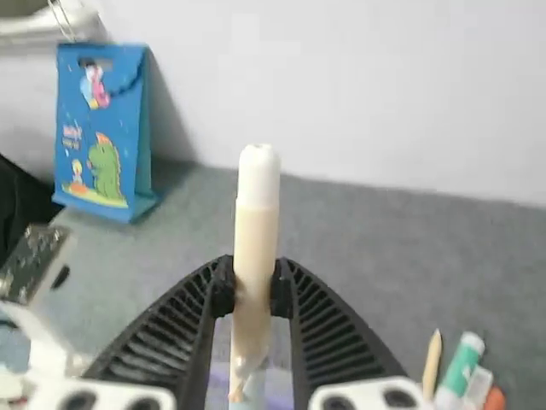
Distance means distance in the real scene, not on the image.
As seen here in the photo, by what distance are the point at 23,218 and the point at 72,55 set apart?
37.8cm

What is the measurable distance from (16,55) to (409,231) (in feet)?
2.308

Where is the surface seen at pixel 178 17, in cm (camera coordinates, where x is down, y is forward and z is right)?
(-24.4, 50.1, -13.3)

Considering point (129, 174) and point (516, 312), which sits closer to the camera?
point (516, 312)

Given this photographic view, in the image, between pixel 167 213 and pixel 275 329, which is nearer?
pixel 275 329

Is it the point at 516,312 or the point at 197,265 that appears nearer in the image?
the point at 516,312

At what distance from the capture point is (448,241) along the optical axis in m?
0.473

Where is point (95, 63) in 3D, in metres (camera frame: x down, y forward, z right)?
(-0.218, 0.593, -0.286)

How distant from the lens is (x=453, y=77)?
0.412m

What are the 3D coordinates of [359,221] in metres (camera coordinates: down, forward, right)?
(0.022, 0.531, 0.109)

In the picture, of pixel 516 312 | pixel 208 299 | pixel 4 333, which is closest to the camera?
pixel 208 299

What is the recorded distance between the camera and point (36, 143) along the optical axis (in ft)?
2.738

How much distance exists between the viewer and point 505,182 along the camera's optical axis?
47.2 centimetres

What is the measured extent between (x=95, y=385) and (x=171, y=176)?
678 mm

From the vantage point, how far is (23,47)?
25.13 inches

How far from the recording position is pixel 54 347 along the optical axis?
0.643 ft

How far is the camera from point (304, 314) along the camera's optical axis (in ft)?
0.337

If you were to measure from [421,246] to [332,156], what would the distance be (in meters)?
0.175

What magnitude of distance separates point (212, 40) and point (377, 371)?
50.3cm

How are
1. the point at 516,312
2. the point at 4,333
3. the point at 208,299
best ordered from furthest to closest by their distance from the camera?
the point at 4,333
the point at 516,312
the point at 208,299

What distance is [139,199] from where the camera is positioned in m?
0.609

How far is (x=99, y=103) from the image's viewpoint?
60.3cm

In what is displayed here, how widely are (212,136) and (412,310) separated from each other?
39.9 centimetres
